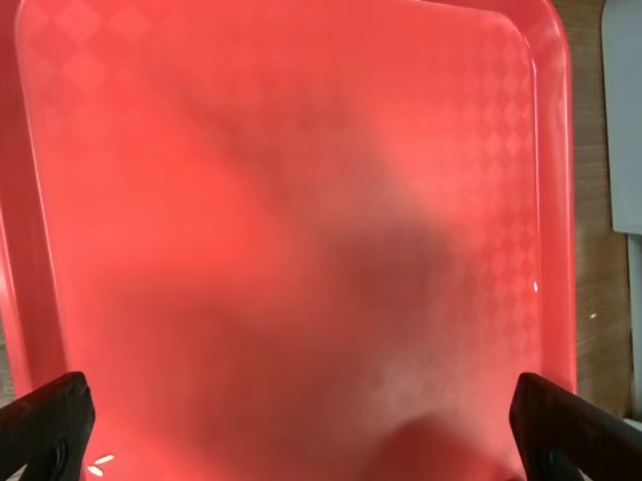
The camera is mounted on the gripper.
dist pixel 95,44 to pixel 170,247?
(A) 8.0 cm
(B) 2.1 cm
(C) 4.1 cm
A
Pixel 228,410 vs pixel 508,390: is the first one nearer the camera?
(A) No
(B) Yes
B
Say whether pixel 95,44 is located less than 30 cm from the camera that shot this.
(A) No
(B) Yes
B
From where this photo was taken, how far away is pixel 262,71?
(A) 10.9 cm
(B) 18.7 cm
B
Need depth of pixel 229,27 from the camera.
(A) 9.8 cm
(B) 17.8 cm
B
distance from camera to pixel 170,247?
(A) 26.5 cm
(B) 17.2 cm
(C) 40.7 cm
B
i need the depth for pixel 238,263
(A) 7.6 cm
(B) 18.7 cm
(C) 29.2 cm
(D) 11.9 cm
B
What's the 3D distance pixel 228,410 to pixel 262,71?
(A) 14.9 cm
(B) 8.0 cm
A
